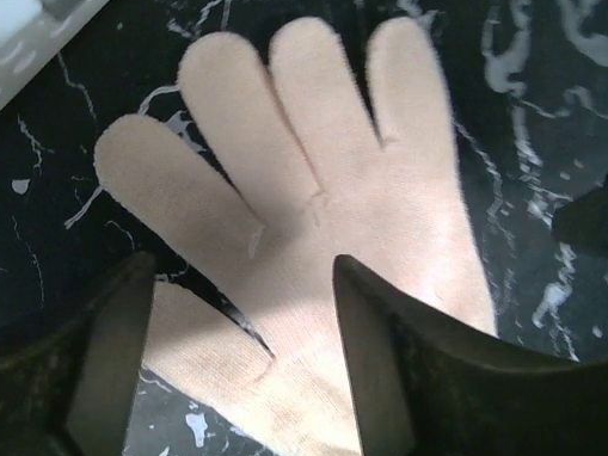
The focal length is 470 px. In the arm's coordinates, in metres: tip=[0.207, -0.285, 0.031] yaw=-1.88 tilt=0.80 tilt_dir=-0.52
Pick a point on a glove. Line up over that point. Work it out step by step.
Glove: pixel (350, 155)
Where the gripper would land: (230, 251)
Error right in the picture ≈ 0.044 m
Error up in the picture ≈ 0.035 m
Picture right, in the arm's axes = (cos(yaw), sin(yaw)) = (cos(-1.88), sin(-1.88)) = (-0.304, -0.953)
Picture up, in the arm's axes = (-sin(yaw), cos(yaw)) = (0.953, -0.304)
Move = error right × picture right + error up × picture up = 0.044 × (-0.304, -0.953) + 0.035 × (0.953, -0.304) = (0.020, -0.053) m
Target = tip + move = (0.207, -0.285) + (0.020, -0.053) = (0.227, -0.338) m
Distance to move = √(0.020² + (-0.053)²) = 0.057 m
Lined up to begin with (within 0.02 m)? 0.057 ≥ 0.02, so no
